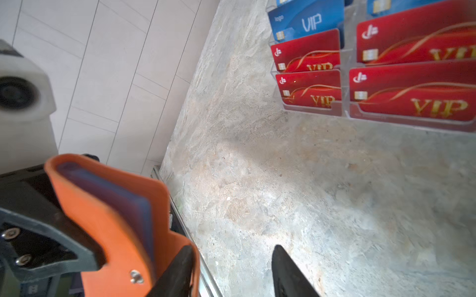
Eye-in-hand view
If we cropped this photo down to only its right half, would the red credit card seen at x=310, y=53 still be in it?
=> yes
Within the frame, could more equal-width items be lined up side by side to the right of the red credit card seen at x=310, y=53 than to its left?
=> no
